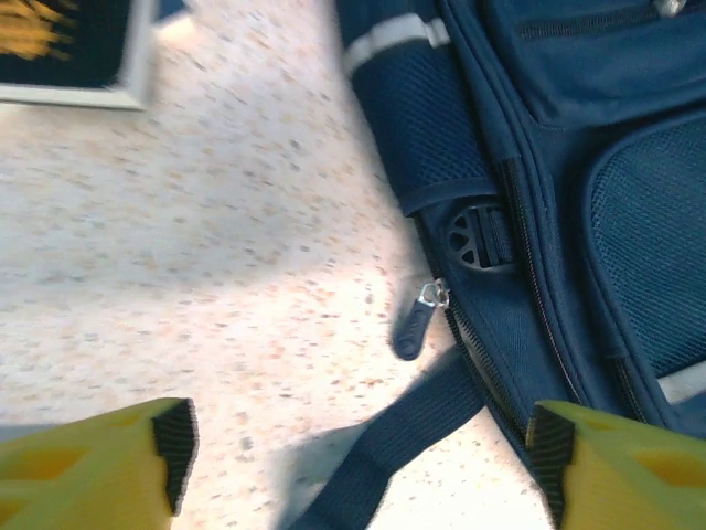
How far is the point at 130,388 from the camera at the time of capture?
0.188 metres

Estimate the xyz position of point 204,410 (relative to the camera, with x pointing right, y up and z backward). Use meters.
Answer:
(-0.066, -0.065, -0.190)

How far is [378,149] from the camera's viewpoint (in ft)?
0.645

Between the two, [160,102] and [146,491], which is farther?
[160,102]

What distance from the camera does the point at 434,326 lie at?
20.7 cm

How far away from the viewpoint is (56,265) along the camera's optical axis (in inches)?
7.53

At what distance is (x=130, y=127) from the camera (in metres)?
0.204

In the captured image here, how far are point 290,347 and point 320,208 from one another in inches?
2.66

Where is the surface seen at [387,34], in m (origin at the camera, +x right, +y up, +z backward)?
(0.015, 0.101, -0.187)

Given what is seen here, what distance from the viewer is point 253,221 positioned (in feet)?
0.669

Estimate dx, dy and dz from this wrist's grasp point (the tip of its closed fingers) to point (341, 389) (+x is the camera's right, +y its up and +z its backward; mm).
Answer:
(-7, -23, -105)

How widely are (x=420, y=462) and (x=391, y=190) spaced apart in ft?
0.424

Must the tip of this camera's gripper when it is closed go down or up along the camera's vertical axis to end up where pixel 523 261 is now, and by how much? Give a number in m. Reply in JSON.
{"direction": "up", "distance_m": 0.036}

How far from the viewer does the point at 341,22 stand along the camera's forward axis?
0.663 ft

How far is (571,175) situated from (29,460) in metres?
0.192

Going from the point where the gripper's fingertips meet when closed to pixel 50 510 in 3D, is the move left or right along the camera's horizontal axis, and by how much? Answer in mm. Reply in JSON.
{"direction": "left", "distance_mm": 40}

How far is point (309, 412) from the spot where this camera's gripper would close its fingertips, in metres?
0.109

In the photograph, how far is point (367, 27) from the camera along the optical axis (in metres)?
0.191

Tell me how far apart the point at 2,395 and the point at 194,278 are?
0.093 meters

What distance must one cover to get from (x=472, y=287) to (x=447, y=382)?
0.166ft

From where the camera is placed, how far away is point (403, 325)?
20.5 cm

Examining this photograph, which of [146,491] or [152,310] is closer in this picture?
[146,491]

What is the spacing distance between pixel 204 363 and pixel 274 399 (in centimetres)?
3.5

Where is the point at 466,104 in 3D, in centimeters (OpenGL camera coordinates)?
(4.9, 6.9, -18.4)

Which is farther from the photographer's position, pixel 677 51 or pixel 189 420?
pixel 677 51
